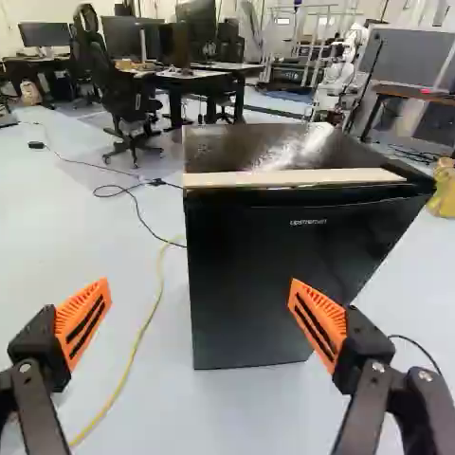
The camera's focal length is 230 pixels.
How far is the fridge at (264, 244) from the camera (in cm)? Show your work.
Physical size ~ 45.7 cm
Opposite edges: (187, 249), (401, 236)
Size in pixels = sqrt((401 - 187)**2 + (249 - 236)**2) = 214 px
Distance from the camera = focal length * physical size / size in pixels = 230 * 45.7 / 214 = 49.1 cm
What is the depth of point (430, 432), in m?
0.078
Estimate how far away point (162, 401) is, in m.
0.826
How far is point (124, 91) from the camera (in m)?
1.915
